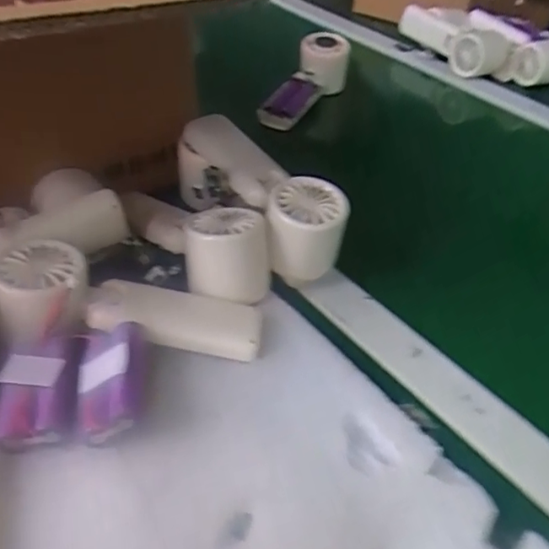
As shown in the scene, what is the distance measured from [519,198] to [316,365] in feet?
2.326

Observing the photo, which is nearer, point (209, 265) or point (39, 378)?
point (39, 378)

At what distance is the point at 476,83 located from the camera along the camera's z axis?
77.1 centimetres

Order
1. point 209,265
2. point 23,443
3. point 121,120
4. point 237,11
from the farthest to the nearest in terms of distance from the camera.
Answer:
point 237,11 > point 121,120 > point 209,265 > point 23,443

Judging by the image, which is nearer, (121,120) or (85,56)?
(85,56)

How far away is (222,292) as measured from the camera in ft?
1.240

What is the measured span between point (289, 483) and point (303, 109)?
446 millimetres

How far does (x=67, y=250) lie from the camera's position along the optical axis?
13.76 inches

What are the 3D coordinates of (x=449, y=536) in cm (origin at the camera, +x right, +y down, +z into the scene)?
(8.6, 12.8, 27.7)

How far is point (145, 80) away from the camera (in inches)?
15.25

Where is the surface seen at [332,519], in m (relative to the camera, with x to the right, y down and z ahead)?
(0.029, 0.122, 0.283)

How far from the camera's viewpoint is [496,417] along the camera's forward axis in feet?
1.118

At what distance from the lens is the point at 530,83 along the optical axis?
0.760 m

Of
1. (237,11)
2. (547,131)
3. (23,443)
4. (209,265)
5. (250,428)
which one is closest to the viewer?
(23,443)

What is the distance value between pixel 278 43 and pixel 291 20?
0.129 feet

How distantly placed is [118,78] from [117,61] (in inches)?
1.15

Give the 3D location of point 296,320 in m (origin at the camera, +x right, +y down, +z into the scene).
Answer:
(0.015, 0.031, 0.382)

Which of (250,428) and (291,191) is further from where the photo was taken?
(291,191)

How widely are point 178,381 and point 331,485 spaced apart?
0.343 feet

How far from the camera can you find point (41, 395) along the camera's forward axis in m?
0.305

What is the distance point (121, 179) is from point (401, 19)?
1.848 ft

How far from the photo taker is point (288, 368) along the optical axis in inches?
13.64

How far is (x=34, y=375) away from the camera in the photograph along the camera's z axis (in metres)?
0.308
